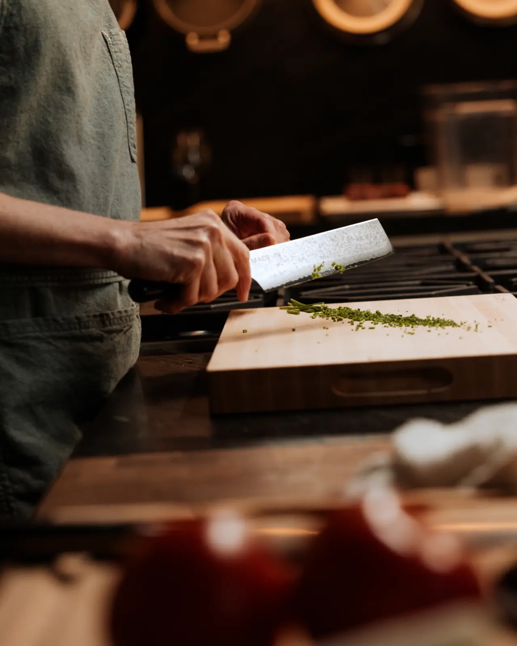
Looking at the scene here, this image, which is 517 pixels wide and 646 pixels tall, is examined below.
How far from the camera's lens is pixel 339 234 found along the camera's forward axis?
1.30 meters

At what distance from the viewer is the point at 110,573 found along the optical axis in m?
0.35

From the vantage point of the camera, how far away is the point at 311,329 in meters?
1.06

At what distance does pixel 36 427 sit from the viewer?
1.04 metres

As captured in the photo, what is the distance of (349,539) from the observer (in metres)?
0.34

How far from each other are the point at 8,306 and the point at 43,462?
0.24 meters

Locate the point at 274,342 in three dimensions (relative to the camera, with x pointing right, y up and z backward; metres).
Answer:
(0.02, -0.03, -1.00)

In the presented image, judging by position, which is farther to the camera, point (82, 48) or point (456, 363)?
point (82, 48)

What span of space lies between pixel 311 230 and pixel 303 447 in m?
1.86

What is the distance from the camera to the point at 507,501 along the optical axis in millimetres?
375

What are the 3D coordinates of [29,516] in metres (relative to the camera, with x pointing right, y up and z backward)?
(-0.33, -0.28, -1.01)

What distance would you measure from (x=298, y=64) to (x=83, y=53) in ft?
8.78

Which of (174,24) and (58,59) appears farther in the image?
(174,24)

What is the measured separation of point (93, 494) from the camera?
66cm

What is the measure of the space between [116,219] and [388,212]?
192cm

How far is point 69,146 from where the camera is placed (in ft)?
3.51

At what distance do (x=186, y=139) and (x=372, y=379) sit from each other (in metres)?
2.55

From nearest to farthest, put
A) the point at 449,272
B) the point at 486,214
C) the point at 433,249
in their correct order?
the point at 449,272
the point at 433,249
the point at 486,214

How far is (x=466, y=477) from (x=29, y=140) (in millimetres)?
797

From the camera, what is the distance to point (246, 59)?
11.8 ft

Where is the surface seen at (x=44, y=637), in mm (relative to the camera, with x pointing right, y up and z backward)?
(-105, -154, -347)

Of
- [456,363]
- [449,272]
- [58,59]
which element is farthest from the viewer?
[449,272]

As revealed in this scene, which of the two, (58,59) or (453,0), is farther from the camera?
(453,0)
